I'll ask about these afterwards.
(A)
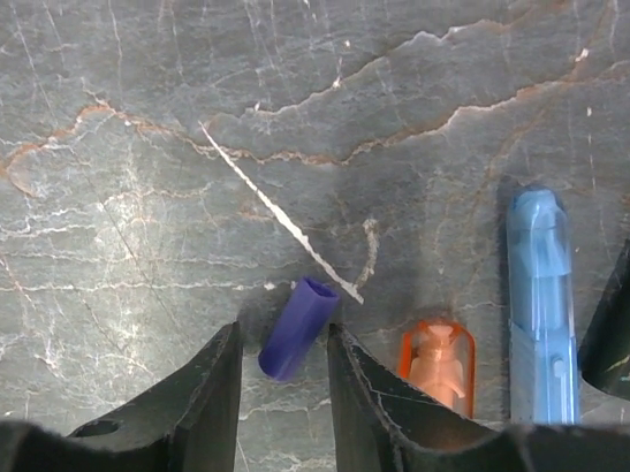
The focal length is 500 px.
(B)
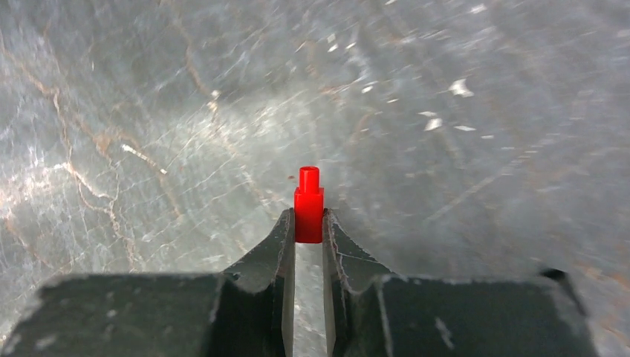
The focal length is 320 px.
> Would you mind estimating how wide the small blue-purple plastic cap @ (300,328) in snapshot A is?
1.3 centimetres.
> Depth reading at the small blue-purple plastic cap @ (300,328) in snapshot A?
14.4 centimetres.
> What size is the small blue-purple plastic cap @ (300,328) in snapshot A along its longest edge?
3.3 centimetres.
